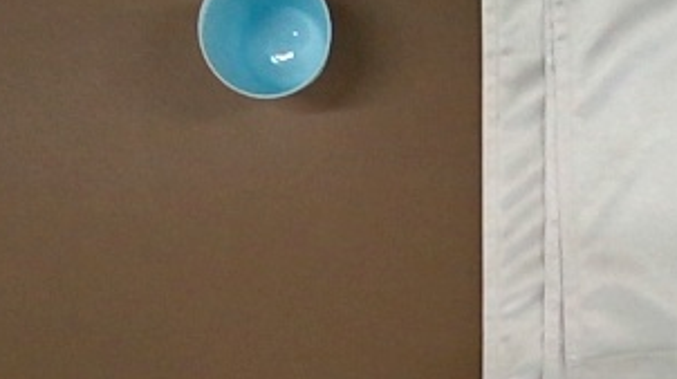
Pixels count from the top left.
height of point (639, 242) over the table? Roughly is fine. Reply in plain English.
Point (639, 242) is 0 mm above the table.
